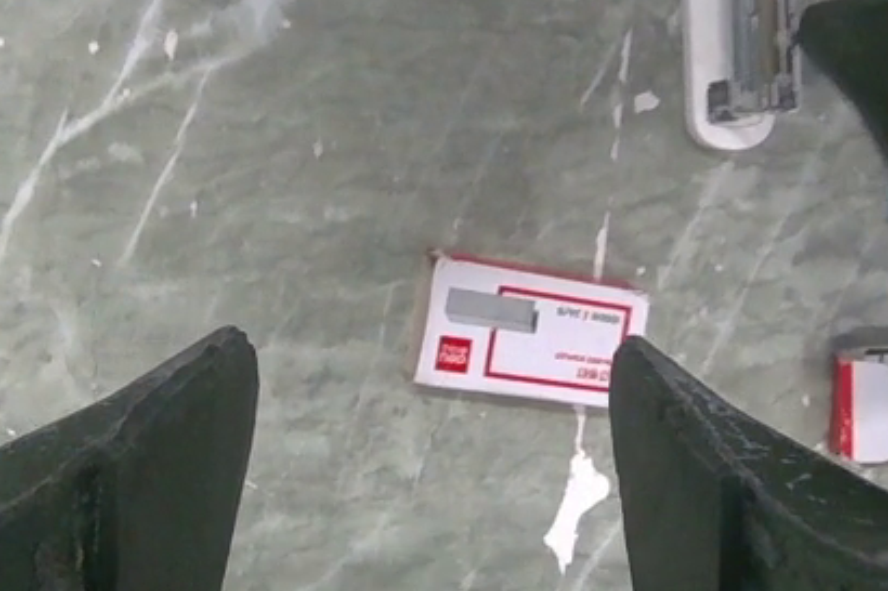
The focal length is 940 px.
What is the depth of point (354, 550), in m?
0.278
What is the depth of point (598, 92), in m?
0.294
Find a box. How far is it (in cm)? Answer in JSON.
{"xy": [525, 327], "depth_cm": 27.4}
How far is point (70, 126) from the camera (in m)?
0.250
